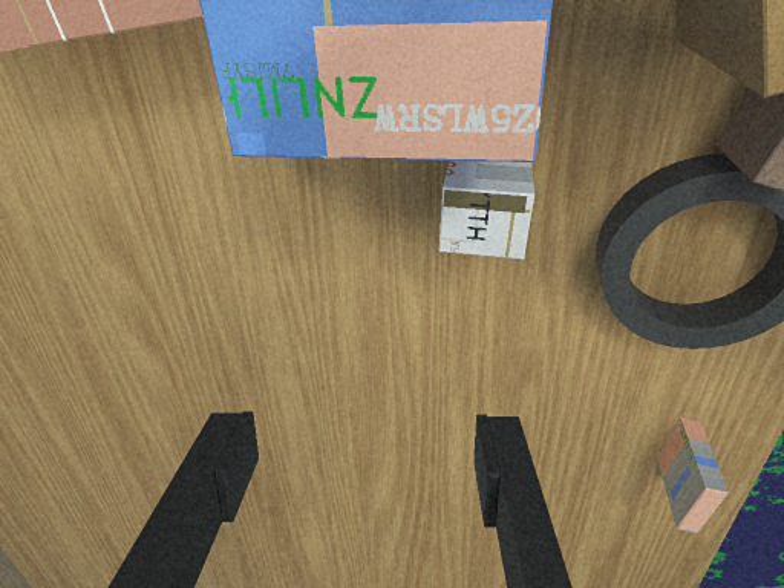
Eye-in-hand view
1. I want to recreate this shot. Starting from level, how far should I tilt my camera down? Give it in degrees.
~55 degrees
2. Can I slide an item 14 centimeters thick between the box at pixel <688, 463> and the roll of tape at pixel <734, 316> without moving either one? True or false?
false
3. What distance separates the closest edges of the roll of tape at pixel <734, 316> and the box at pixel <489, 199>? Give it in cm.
~5 centimeters
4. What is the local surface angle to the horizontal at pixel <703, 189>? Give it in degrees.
~0 degrees
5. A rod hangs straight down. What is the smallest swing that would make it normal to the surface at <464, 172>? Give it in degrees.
~90 degrees
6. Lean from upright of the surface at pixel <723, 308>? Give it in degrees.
~0 degrees
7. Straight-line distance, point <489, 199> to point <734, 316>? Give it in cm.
~17 centimeters
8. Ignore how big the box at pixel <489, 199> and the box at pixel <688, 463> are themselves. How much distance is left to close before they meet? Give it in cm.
~20 centimeters
